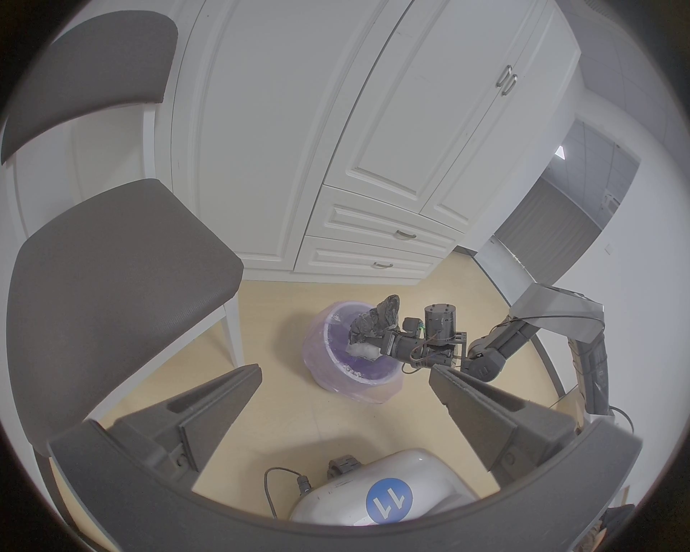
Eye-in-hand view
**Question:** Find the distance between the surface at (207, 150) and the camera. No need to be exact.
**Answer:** Depth: 13 inches.

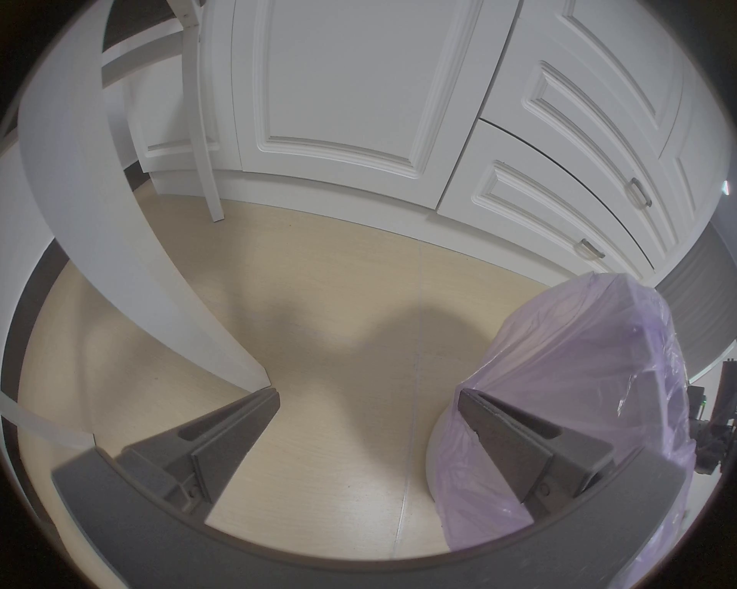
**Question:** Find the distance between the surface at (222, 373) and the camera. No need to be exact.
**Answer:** Depth: 5 inches.

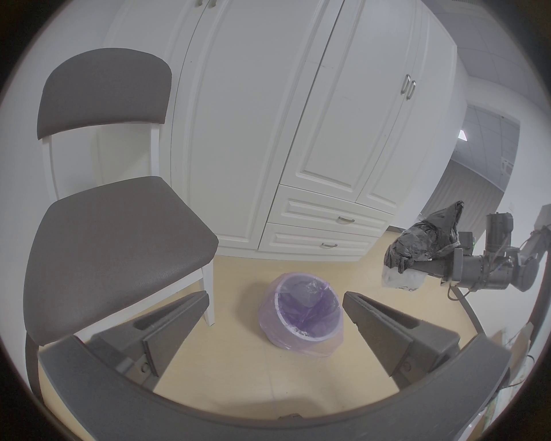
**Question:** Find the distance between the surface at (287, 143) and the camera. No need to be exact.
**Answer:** Depth: 18 inches.

